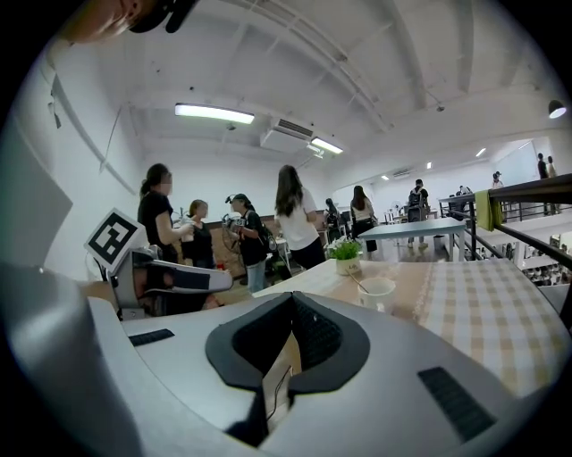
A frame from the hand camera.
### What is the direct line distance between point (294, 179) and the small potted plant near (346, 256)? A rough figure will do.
~87 cm

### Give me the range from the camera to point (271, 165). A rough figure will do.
~358 cm

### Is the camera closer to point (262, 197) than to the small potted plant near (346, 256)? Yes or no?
no

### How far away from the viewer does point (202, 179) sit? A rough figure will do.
~252 cm

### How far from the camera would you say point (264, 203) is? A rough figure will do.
~338 cm

